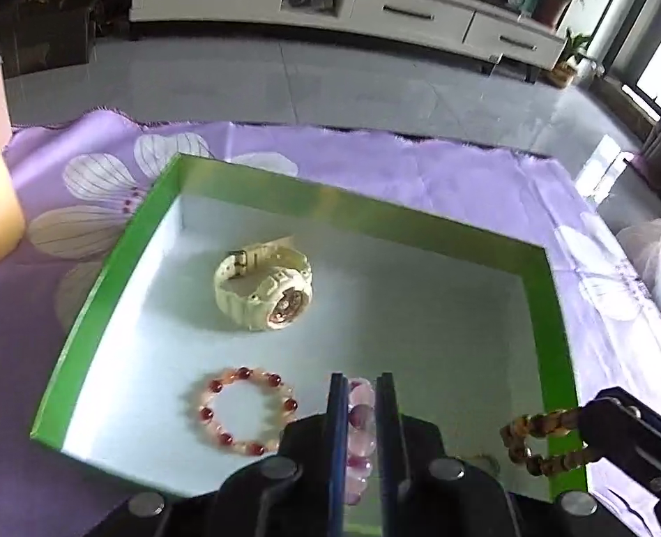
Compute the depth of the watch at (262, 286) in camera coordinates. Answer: 26.1 centimeters.
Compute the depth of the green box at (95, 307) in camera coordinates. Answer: 20.0 centimeters.
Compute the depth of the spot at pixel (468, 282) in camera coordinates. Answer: 32.5 centimeters.
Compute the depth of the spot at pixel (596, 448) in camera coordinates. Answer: 12.0 centimeters.
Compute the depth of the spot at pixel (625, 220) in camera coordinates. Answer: 140.4 centimeters.
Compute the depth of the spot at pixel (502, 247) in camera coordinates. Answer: 29.5 centimeters.
